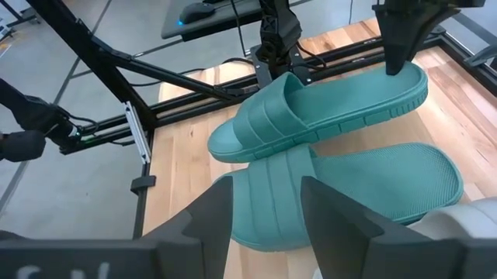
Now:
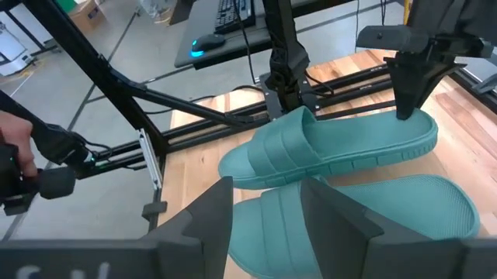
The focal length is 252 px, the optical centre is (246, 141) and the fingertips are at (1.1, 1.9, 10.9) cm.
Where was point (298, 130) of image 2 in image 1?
[280, 96]
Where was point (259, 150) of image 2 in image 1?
[244, 122]
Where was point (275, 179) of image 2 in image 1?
[262, 150]
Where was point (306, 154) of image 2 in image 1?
[291, 122]
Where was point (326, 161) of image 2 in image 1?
[312, 127]
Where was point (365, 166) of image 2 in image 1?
[353, 127]
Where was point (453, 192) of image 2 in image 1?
[439, 160]
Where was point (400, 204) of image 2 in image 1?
[387, 171]
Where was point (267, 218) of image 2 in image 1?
[255, 187]
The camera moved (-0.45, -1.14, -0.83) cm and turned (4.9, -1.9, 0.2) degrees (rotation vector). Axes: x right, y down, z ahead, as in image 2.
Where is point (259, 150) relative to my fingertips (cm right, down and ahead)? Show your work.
Same point in image 1: (244, 122)
Lens distortion: small
With the camera's turn undone = (244, 122) rotated by (-4.9, 1.9, -0.2) degrees = (252, 144)
Shift in x = 252 - 259 = -7 px, too small to triangulate
Depth ≈ 33.8 cm
Right of the camera = (x - centre x) · depth / focal length = (259 - 246) · 33.8 / 252 = 1.7 cm
Down from the camera = (y - centre y) · depth / focal length = (150 - 141) · 33.8 / 252 = 1.2 cm
Offset = (right, down, depth) - fingertips = (1.7, 1.2, 33.8) - (1.1, 1.9, 10.9) = (0.6, -0.7, 22.9) cm
Between the fingers? no
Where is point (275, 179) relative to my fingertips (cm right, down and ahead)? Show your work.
Same point in image 1: (262, 150)
Lens distortion: small
With the camera's turn undone = (262, 150) rotated by (-4.9, 1.9, -0.2) degrees = (271, 172)
Shift in y = 172 - 179 = -7 px, too small to triangulate
Depth ≈ 33.2 cm
Right of the camera = (x - centre x) · depth / focal length = (275 - 246) · 33.2 / 252 = 3.8 cm
Down from the camera = (y - centre y) · depth / focal length = (179 - 141) · 33.2 / 252 = 5.0 cm
Offset = (right, down, depth) - fingertips = (3.8, 5.0, 33.2) - (1.1, 1.9, 10.9) = (2.7, 3.1, 22.3) cm
Between the fingers? no
